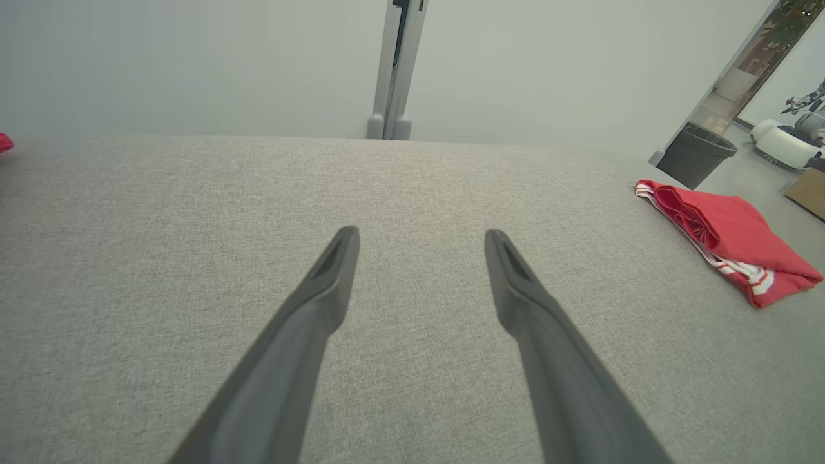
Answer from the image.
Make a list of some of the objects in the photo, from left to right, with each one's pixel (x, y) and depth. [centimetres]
dark gray trash bin: [696, 151], 108.9 cm
red folded cloth: [728, 232], 37.9 cm

